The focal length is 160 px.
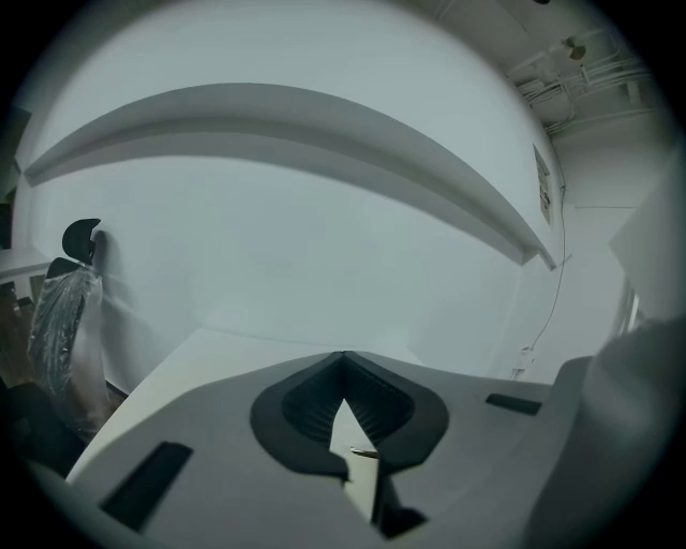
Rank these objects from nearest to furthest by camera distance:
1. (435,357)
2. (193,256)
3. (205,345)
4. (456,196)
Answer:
(205,345) < (193,256) < (456,196) < (435,357)

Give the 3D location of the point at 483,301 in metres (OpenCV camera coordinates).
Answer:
(0.802, 0.161, 0.752)

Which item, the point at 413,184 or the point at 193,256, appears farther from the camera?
the point at 413,184

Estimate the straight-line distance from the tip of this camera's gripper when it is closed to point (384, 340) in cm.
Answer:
57.1

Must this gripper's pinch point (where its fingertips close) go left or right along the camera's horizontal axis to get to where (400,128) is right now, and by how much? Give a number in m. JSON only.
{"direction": "right", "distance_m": 0.150}

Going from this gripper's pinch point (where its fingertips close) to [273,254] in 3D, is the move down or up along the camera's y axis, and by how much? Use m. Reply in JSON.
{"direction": "up", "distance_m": 0.111}

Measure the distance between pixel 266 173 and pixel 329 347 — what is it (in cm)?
60.7

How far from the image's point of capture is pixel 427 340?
68.0 centimetres

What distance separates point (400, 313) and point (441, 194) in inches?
20.34

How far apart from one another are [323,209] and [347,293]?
282mm

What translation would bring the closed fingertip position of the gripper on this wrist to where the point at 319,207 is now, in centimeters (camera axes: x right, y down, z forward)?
(-8.1, -25.7, 36.3)

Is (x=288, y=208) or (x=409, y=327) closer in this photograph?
(x=288, y=208)

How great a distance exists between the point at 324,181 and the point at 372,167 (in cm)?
17.7

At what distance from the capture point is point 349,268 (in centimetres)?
52.8

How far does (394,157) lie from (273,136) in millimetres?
419

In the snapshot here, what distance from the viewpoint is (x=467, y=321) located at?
739mm

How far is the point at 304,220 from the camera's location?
1.541 ft

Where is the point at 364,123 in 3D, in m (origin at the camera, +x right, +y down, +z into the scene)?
(0.061, -0.432, 0.365)

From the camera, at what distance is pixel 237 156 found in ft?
1.262

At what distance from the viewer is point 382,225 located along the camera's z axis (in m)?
0.529

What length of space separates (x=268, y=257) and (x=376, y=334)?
47.4cm

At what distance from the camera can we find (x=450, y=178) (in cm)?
51.3

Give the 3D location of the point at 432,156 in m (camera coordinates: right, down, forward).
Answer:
(0.292, -0.389, 0.425)

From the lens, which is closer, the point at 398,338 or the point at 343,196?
the point at 343,196

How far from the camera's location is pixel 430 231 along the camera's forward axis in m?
0.581

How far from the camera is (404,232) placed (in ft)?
1.816

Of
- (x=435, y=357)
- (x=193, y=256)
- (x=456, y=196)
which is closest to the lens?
(x=193, y=256)
